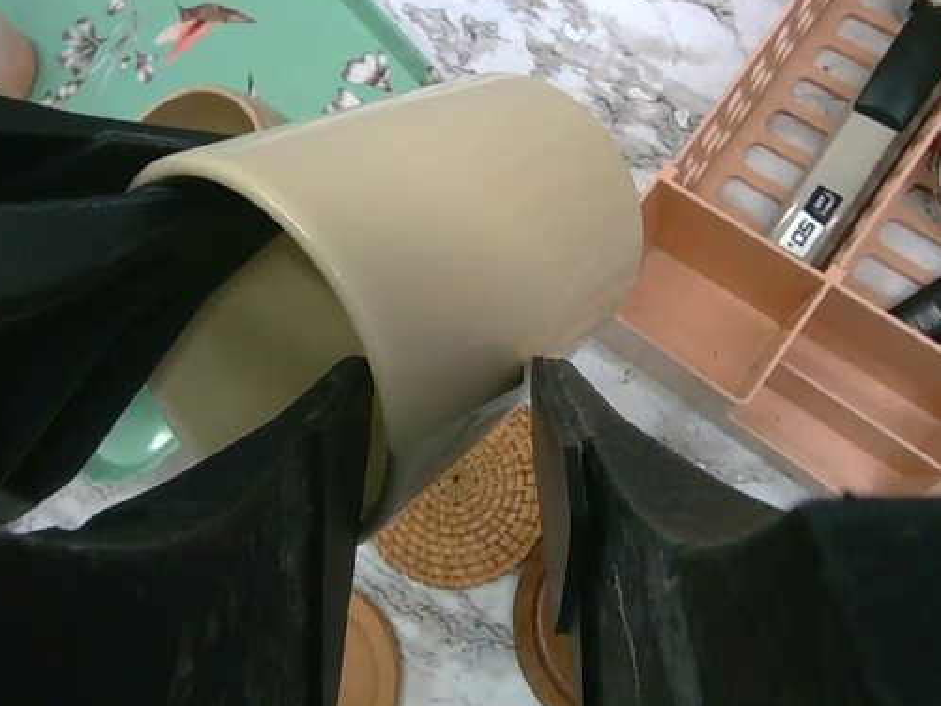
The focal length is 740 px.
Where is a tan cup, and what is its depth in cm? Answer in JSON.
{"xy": [459, 218], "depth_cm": 13.5}
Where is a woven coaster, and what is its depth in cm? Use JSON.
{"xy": [468, 530], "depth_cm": 37.5}
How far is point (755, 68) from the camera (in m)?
0.347
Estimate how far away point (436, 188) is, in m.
0.135
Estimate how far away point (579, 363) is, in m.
0.393
